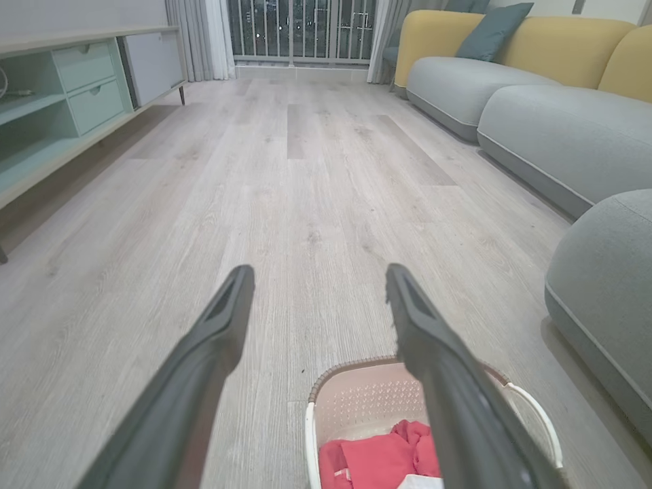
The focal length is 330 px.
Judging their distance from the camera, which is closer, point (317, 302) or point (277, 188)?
point (317, 302)

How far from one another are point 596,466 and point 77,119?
168.3 centimetres

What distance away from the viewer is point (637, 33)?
1.483 metres

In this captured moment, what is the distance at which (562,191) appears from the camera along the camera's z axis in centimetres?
118.6

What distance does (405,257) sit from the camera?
98.0 centimetres

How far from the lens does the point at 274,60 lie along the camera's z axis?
3763 mm

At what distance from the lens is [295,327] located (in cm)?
75.5

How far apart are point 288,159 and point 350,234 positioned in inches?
28.13

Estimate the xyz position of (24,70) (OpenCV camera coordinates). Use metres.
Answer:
(-0.985, -0.568, 1.016)

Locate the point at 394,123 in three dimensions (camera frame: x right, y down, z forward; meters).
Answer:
(0.467, -0.837, 2.243)

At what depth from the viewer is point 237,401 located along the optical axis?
610 mm

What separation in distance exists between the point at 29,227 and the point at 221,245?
2.158ft

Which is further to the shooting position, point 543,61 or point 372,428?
point 543,61

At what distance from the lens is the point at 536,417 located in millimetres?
428

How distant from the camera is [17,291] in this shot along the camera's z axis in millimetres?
816

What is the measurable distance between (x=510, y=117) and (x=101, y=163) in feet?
6.250

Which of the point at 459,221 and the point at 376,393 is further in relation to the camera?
the point at 459,221

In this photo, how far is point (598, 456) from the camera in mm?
537

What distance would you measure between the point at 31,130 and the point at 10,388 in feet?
3.249

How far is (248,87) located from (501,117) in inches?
94.54

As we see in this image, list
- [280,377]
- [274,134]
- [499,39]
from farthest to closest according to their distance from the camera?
[499,39]
[274,134]
[280,377]

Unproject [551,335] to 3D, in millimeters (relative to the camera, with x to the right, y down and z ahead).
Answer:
(518, 209, 747)

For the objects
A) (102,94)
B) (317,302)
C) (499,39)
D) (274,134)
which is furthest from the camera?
(499,39)
